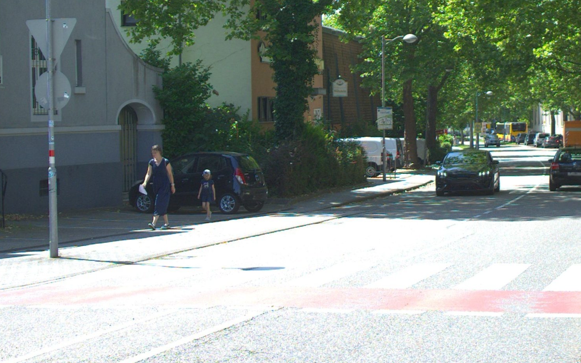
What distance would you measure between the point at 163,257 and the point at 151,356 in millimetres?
9667

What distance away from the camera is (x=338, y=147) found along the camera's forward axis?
43.6 meters

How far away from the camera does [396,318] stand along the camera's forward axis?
12.1m

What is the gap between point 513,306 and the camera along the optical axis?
12.8 m

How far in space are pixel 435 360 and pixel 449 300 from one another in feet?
12.5

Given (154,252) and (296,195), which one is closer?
(154,252)

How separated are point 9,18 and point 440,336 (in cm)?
1951

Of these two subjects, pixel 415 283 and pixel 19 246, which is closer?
pixel 415 283

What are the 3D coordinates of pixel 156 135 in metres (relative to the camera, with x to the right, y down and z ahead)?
(-3.77, -1.27, 37.73)

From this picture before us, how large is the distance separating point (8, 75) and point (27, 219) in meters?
3.68

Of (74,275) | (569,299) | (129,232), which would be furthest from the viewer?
(129,232)

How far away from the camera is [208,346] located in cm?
1053

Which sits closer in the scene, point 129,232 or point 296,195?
point 129,232

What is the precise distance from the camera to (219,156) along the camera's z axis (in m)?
34.8

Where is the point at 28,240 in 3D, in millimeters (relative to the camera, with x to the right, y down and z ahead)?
(-4777, 1068, 24519)

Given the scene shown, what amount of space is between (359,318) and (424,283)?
3.19m

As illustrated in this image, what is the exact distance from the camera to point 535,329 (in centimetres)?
1116

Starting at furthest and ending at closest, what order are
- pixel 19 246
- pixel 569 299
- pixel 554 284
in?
pixel 19 246
pixel 554 284
pixel 569 299

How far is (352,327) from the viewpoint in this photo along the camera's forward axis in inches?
454

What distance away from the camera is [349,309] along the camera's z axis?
12812mm

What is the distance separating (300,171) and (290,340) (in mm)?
25986

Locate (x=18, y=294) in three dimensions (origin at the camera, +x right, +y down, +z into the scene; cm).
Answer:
(-303, 126, 1501)

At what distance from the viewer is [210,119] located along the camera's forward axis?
3783 centimetres
